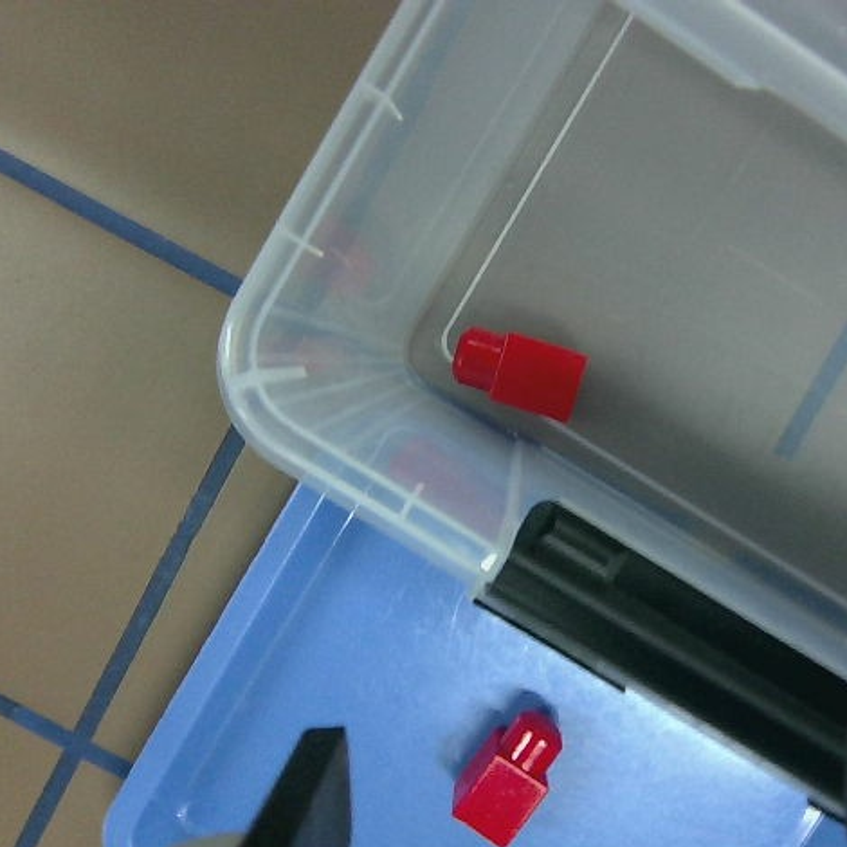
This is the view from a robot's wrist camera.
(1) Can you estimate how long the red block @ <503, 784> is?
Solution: 6 centimetres
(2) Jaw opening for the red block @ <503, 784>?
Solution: 4 centimetres
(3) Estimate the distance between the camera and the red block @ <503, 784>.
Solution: 39 centimetres
